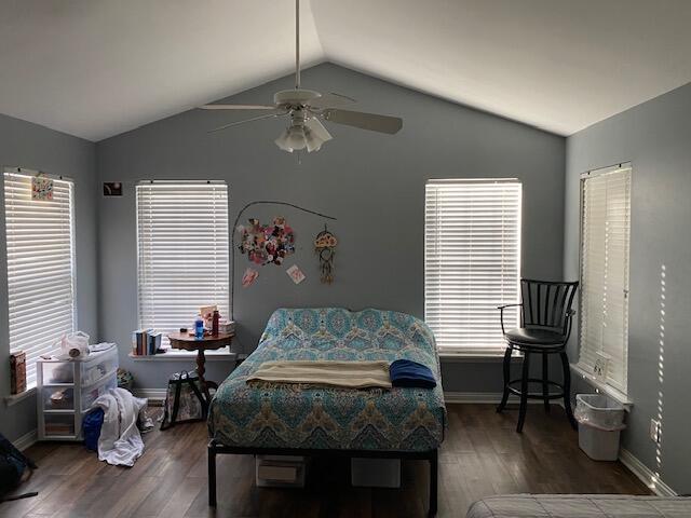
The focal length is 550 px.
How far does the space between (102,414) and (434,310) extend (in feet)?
9.49

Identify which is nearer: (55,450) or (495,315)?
(55,450)

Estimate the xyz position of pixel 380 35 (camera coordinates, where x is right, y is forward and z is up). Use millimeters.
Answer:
(241, 3746, 1537)

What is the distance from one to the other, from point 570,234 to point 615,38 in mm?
2308

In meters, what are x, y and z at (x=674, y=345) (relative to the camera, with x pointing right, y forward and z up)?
(1.86, 3.09, -0.49)

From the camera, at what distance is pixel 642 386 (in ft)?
11.3

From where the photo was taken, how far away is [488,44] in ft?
10.7

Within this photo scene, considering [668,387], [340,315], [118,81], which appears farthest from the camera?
[340,315]

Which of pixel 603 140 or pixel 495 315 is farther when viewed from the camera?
pixel 495 315

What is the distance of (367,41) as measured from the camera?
3988mm

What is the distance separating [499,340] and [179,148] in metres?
3.42

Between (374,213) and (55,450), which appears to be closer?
(55,450)

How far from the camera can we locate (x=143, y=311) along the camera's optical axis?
5125 millimetres

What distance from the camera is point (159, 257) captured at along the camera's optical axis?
509cm

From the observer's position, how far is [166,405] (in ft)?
14.7

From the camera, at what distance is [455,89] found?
4.44 metres

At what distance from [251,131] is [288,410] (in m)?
2.78

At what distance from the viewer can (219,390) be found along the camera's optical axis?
3.33 metres

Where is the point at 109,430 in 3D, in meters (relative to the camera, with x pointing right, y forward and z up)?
(-1.74, 4.04, -1.27)

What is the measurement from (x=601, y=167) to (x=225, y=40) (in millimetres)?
2858

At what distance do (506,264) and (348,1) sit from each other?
2.75 meters

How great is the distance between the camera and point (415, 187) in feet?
16.2

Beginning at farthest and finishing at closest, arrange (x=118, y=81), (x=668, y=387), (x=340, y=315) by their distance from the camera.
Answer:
(x=340, y=315)
(x=118, y=81)
(x=668, y=387)
